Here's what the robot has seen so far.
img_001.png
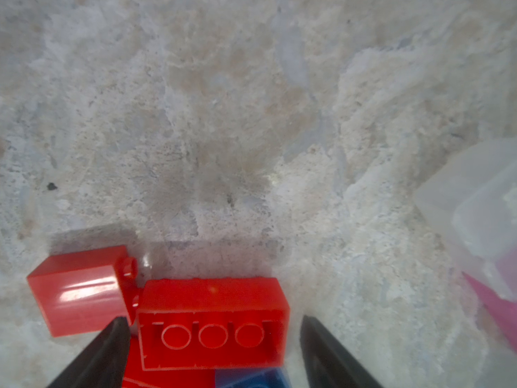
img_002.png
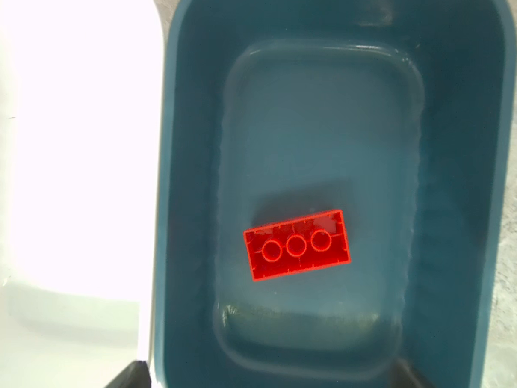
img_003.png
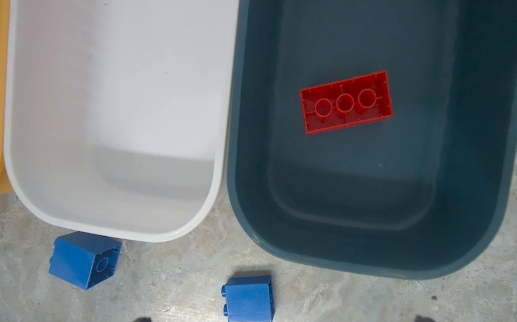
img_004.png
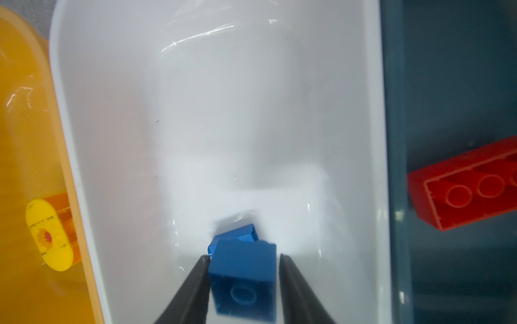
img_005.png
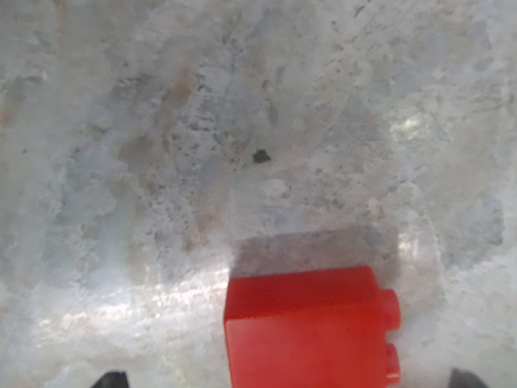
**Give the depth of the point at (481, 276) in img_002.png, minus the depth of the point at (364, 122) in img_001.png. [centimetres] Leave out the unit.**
2.1

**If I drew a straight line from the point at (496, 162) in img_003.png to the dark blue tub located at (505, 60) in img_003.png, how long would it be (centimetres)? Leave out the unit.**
5.6

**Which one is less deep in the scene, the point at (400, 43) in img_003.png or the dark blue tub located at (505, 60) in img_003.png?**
dark blue tub located at (505, 60) in img_003.png

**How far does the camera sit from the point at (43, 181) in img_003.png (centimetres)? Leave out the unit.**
22.7

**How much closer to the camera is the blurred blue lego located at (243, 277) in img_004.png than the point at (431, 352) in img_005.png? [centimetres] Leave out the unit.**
5.1

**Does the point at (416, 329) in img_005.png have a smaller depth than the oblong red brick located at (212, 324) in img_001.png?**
nope

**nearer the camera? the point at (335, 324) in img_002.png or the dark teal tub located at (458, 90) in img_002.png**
dark teal tub located at (458, 90) in img_002.png

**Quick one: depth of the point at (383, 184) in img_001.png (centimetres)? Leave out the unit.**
12.1

